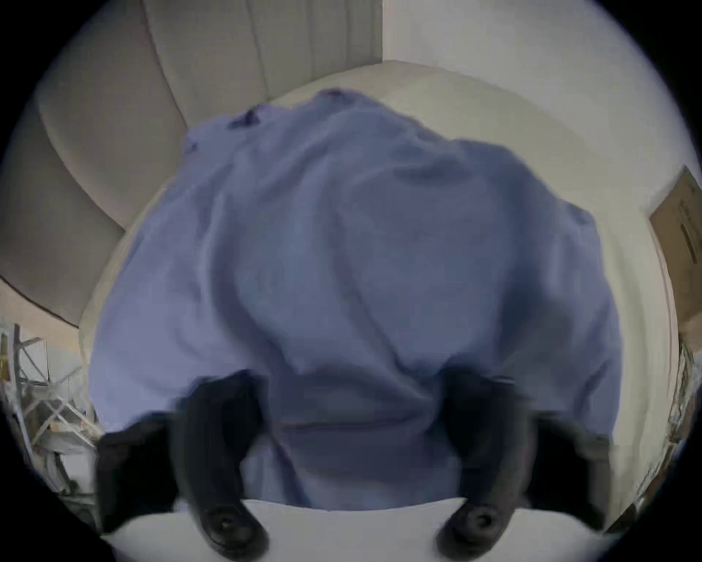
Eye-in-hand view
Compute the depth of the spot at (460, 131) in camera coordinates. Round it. 7 inches
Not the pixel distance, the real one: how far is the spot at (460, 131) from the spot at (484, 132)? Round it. 2 inches
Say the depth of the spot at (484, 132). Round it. 7 inches
